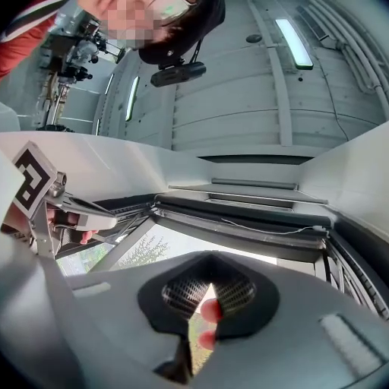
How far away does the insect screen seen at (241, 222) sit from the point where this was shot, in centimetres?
approx. 30.8 centimetres
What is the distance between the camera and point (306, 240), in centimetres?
approx. 21.3 centimetres
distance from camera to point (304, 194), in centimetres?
approx. 52.7 centimetres
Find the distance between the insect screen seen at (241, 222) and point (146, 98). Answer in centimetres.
approx. 330.3 centimetres
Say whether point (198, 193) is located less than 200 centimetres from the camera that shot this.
yes
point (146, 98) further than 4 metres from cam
no
